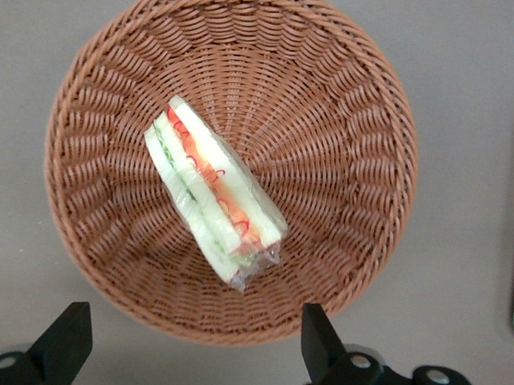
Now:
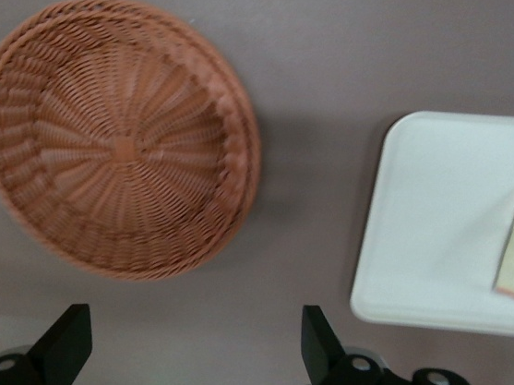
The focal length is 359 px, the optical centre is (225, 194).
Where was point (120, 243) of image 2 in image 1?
[223, 296]
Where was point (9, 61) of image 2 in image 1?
[89, 74]
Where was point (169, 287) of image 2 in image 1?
[281, 346]
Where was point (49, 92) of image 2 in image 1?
[126, 115]
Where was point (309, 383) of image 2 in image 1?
on the gripper
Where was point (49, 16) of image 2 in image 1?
[143, 10]
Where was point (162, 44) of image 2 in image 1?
[274, 35]
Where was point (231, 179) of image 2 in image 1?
[368, 190]
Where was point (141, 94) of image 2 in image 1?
[245, 101]
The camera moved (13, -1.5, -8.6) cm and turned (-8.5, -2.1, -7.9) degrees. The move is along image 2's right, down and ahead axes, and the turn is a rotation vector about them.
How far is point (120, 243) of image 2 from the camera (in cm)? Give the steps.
In image 1: (223, 296)
Lens distortion: small
Without the rotation = (223, 296) rotated by (8.5, 2.1, 7.9) degrees = (226, 240)
Parallax in x = 226 - 120 = 106 px
Pixels from centre = 226 - 225 = 1 px
Depth = (focal length * move right - pixels from centre * move ahead) / parallax = (359 * 13 - 1 * (-8.6)) / 106 = (4667 - (-8.6)) / 106 = 4675.6 / 106 = 44.1 cm
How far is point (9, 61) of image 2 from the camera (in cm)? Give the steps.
In image 1: (89, 74)
Lens distortion: small
Without the rotation = (89, 74) rotated by (8.5, 2.1, 7.9) degrees = (118, -5)
Parallax in x = 118 - 9 = 109 px
Pixels from centre = 118 - 225 = -107 px
Depth = (focal length * move right - pixels from centre * move ahead) / parallax = (359 * 13 - (-107) * (-8.6)) / 109 = (4667 - 920.2) / 109 = 3746.8 / 109 = 34.4 cm
